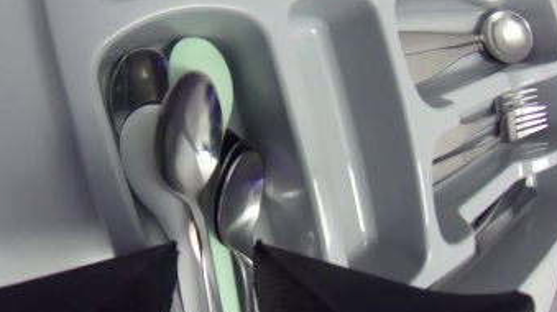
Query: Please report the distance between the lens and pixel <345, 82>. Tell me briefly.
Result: Maybe 16.3 cm.
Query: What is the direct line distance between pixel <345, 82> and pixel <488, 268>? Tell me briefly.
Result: 17.5 cm or so.
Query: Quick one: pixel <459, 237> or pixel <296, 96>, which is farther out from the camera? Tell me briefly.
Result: Probably pixel <459, 237>.
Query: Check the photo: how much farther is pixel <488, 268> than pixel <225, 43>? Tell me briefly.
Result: Close to 9.5 cm.
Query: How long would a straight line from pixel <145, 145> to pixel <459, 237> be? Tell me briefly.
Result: About 15.0 cm, straight-line.
